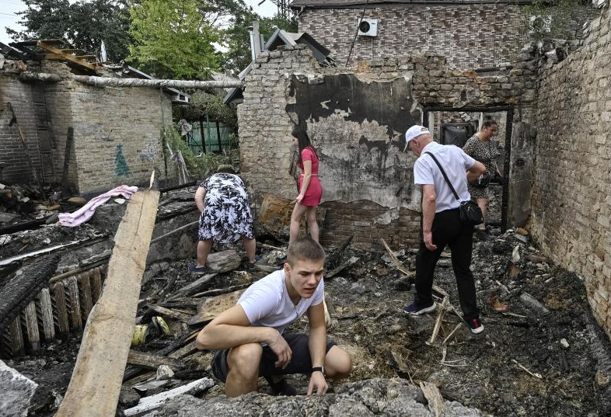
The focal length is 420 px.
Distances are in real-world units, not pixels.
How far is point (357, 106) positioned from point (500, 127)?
479 inches

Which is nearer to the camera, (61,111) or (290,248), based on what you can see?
(290,248)

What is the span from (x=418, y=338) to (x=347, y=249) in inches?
116

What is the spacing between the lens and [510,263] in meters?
5.89

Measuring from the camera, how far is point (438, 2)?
17.7 metres

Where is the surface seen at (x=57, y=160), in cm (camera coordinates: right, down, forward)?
(-620, -120, 1036)

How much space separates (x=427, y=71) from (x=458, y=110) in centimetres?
79

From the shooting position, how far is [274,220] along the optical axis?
746 cm

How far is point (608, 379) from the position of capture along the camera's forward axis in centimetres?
330

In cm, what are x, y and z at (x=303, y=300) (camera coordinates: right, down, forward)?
(-1, 61, 274)

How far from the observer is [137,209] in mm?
3119

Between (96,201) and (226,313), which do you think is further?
(96,201)

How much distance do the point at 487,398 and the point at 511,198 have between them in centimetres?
452

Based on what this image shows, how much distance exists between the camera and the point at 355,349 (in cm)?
412

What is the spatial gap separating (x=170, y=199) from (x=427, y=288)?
206 inches

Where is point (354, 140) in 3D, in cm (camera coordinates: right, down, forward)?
(80, -112, 691)

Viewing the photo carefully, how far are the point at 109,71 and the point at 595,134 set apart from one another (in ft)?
36.4

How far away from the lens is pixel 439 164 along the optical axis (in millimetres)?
4134

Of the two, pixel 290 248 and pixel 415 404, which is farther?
pixel 290 248

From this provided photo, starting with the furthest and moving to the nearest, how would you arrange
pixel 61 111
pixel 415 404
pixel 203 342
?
pixel 61 111
pixel 203 342
pixel 415 404

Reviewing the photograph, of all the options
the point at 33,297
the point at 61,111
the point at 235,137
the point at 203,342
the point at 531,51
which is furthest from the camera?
the point at 235,137

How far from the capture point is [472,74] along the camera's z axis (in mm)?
6578

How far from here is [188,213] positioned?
24.0ft
